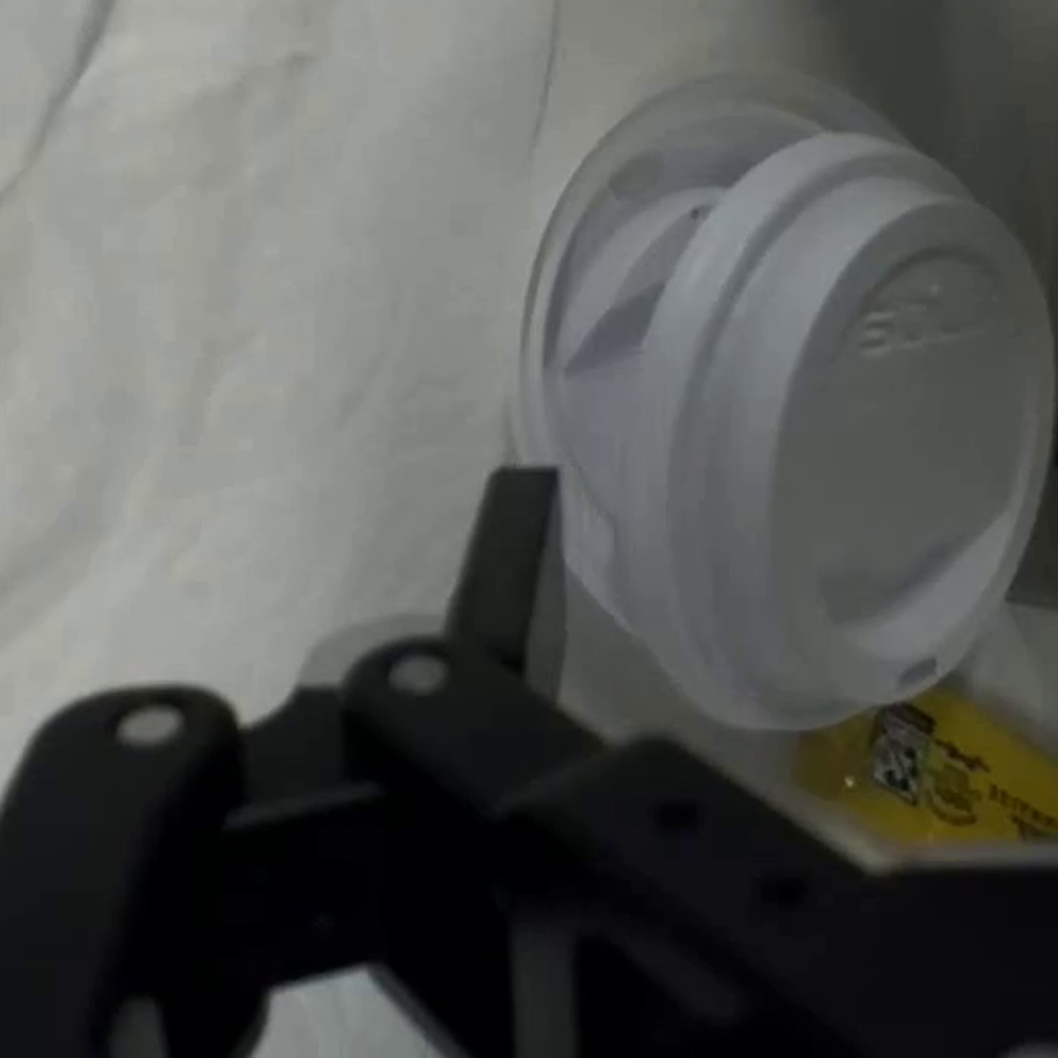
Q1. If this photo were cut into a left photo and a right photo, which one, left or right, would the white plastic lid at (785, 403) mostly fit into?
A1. right

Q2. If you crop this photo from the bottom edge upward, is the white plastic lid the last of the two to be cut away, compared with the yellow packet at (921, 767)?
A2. yes

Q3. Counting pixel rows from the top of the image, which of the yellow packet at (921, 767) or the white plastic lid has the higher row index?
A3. the yellow packet

